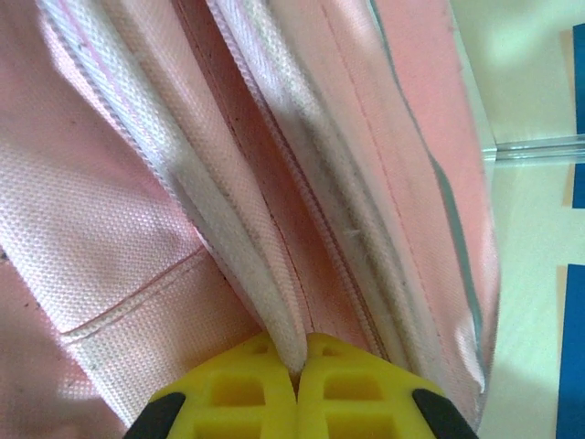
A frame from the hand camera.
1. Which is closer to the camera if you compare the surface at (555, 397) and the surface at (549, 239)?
The surface at (555, 397).
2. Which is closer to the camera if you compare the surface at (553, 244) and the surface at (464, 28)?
The surface at (464, 28).
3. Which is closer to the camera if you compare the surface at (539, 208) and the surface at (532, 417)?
The surface at (532, 417).
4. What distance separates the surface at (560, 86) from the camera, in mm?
589 millimeters.
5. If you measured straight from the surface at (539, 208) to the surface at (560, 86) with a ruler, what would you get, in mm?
228 millimeters.
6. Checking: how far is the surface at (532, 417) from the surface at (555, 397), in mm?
47 millimeters.
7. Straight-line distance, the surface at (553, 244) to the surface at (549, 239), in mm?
12 millimeters.
